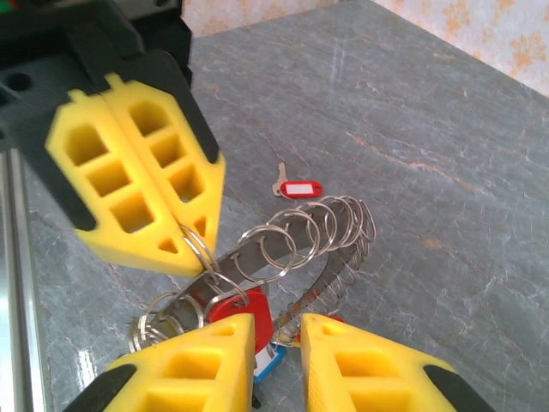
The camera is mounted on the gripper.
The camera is 0.293 m above the work surface.
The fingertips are 0.198 m off the work surface.
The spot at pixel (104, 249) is 0.207 m above the work surface.
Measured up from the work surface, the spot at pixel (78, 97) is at 0.236 m.
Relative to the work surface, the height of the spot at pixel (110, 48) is 0.244 m.
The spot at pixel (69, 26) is 0.250 m above the work surface.
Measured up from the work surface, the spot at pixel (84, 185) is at 0.221 m.
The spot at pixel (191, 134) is 0.219 m above the work surface.
